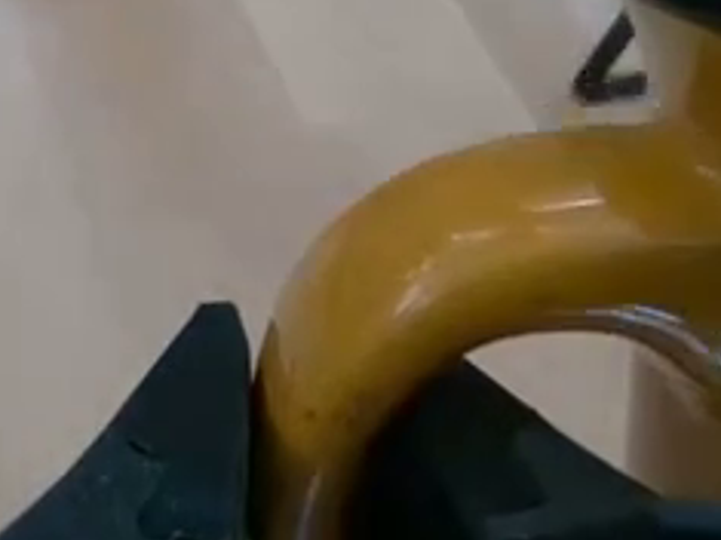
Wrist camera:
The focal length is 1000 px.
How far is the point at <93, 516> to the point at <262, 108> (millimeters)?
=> 333 mm
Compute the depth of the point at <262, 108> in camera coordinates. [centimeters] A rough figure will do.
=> 39 cm
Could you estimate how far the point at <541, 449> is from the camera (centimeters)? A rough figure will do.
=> 8 cm
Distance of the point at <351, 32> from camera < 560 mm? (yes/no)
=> Yes
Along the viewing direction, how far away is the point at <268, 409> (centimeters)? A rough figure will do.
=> 8 cm
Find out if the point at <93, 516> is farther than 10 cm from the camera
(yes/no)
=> No
